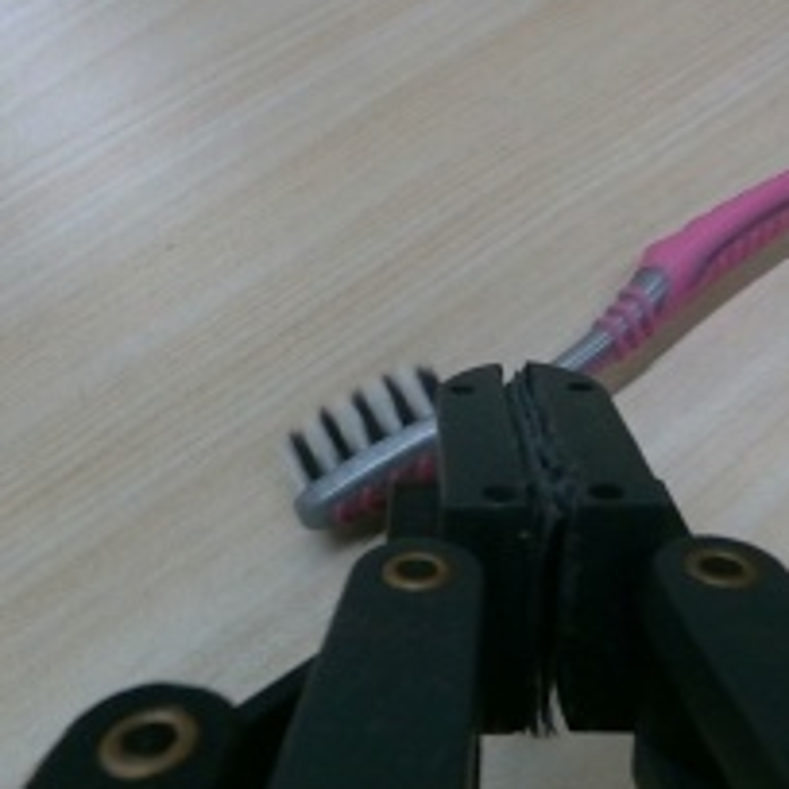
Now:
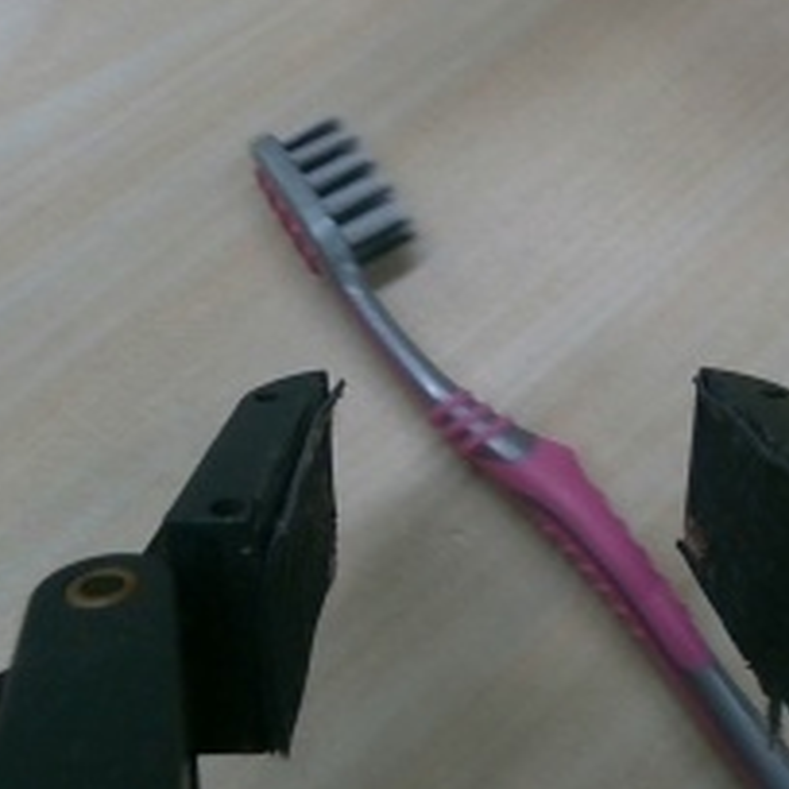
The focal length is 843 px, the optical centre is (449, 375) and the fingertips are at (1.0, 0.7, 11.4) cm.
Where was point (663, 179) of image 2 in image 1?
out of view
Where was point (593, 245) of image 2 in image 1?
[775, 21]
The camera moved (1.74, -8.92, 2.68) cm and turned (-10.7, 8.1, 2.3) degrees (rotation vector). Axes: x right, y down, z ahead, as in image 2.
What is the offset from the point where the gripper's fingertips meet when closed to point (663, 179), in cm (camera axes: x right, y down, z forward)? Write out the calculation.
Match in image 1: out of view, so can't triangulate
Depth ≈ 14.7 cm
Right of the camera = (x - centre x) · depth / focal length = (663 - 449) · 14.7 / 843 = 3.7 cm
Down from the camera = (y - centre y) · depth / focal length = (179 - 375) · 14.7 / 843 = -3.4 cm
From the fingertips = (right, down, depth) - fingertips = (3.7, -3.4, 14.7) - (1.0, 0.7, 11.4) = (2.7, -4.1, 3.3) cm
Would closing now pinch that exact spot? no
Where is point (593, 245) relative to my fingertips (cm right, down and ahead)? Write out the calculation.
Match in image 1: (775, 21)
Lens distortion: small
Without the rotation = (775, 21) rotated by (10.7, -8.1, -2.3) degrees = (652, -173)
Disparity in y = -173 - 245 = -418 px
Pixels from centre = -173 - 375 = -548 px
Depth = (focal length · move down - pixels from centre · move ahead) / disparity = (843 · (-8.92) - (-548) · 2.68) / (-418) = (-7519.56 - (-1468.64)) / (-418) = -6050.92 / (-418) = 14.5 cm
Right of the camera = (x - centre x) · depth / focal length = (593 - 449) · 14.5 / 843 = 2.5 cm
Down from the camera = (y - centre y) · depth / focal length = (245 - 375) · 14.5 / 843 = -2.2 cm
From the fingertips = (right, down, depth) - fingertips = (2.5, -2.2, 14.5) - (1.0, 0.7, 11.4) = (1.5, -2.9, 3.1) cm
Would closing now pinch that exact spot? no
